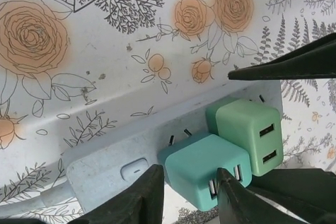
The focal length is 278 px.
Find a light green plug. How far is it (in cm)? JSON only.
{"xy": [246, 133], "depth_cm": 16.0}
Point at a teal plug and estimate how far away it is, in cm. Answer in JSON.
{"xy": [193, 161], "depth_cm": 16.0}
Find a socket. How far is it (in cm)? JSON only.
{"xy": [112, 168], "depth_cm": 16.8}
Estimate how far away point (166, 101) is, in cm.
20.7
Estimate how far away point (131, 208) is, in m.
0.087
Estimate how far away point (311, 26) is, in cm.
26.8
